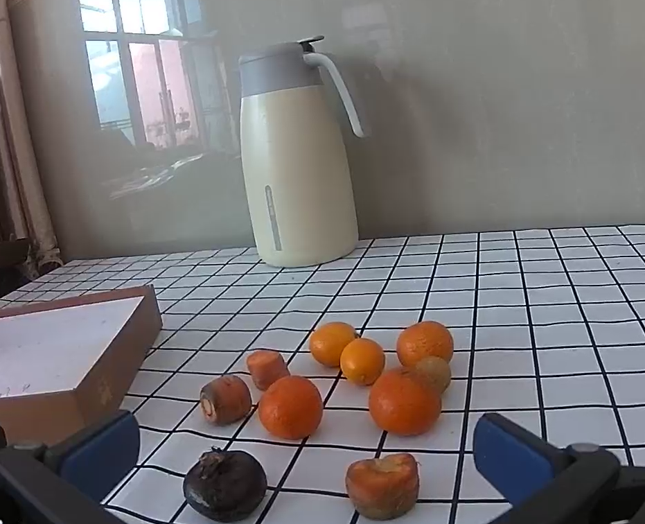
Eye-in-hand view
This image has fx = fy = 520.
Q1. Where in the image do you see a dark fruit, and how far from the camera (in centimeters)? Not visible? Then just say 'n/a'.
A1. (224, 486), 23.4 cm

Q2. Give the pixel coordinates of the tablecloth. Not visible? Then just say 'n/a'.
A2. (633, 351)

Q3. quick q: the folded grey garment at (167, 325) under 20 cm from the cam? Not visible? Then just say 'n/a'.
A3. n/a

